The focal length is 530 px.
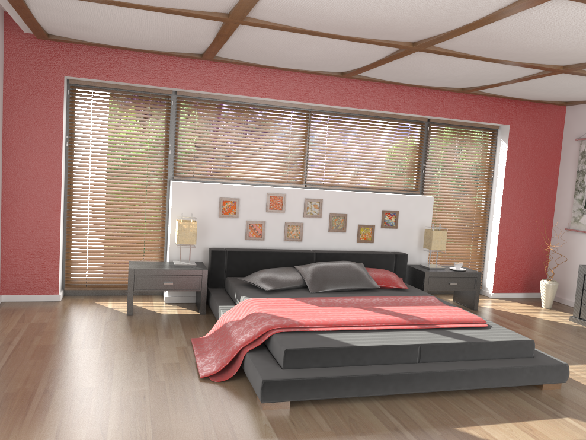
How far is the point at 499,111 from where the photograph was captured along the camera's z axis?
6.20m

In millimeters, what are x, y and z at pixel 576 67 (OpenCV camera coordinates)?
(2292, -1230, 4256)

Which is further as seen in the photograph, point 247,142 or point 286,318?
point 247,142

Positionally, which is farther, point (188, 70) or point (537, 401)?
point (188, 70)

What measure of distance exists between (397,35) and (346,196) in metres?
2.26

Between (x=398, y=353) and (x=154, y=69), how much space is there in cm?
347

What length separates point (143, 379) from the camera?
3.33 metres

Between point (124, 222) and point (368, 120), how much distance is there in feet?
9.49

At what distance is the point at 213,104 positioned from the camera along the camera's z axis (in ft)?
17.8

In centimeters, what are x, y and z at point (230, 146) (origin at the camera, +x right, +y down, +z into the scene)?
(-66, -77, 552)

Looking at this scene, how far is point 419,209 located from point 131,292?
3.21 m

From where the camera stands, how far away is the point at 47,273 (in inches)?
195

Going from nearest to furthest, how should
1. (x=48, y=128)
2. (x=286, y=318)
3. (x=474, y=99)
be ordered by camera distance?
(x=286, y=318) → (x=48, y=128) → (x=474, y=99)

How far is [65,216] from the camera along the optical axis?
514 centimetres

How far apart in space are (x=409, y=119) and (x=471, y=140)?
2.93 ft

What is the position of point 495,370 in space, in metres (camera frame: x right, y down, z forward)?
(1.32, 0.98, 3.44)

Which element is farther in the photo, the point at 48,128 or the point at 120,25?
the point at 48,128

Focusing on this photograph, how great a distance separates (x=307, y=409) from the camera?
3063 mm

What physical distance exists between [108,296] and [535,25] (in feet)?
14.4

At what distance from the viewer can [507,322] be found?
5.32 metres

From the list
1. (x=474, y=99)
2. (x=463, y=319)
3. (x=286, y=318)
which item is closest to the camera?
(x=286, y=318)

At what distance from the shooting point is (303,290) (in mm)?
4777

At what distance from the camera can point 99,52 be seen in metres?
4.88
